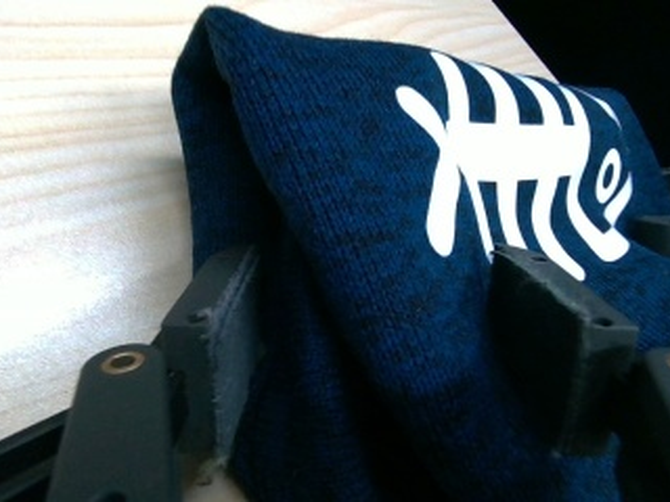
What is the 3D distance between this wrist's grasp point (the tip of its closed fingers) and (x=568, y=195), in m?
0.08

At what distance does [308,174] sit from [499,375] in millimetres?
51

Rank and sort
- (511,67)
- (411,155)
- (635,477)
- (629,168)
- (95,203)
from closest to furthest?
1. (635,477)
2. (411,155)
3. (95,203)
4. (629,168)
5. (511,67)

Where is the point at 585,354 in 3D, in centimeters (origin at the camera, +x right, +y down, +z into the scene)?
(3.7, 1.6, 6.8)

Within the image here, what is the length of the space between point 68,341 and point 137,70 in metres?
0.08

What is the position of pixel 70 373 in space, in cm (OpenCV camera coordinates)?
(-5.1, 2.4, 8.7)

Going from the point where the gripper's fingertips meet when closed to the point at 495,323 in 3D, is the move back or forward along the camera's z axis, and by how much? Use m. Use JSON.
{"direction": "back", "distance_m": 0.020}

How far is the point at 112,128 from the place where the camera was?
0.386 ft

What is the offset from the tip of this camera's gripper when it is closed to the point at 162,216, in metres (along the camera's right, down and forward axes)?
(-0.053, -0.015, 0.001)

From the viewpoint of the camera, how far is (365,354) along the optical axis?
0.233 ft

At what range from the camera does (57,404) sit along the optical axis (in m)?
0.08

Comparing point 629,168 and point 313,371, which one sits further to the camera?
point 629,168

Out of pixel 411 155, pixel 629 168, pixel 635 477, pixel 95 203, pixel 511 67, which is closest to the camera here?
pixel 635 477

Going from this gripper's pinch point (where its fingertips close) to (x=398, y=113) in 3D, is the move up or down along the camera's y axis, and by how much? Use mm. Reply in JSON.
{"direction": "up", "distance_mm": 33}

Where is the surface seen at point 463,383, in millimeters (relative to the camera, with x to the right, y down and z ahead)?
(21, 22, 74)

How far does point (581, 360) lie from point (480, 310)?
24mm

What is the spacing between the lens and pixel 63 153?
4.22 inches

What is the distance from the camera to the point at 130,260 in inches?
4.07

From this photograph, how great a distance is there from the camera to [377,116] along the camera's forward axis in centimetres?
8.7

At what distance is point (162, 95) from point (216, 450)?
104 mm

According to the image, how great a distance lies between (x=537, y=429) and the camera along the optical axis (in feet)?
0.26

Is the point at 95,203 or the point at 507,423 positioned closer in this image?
the point at 507,423

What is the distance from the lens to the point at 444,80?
0.10 metres

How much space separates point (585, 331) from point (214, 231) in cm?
6.8

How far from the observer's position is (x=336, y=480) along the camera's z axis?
0.07 m

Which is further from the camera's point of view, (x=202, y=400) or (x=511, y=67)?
(x=511, y=67)

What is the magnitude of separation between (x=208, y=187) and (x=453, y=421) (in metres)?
0.06
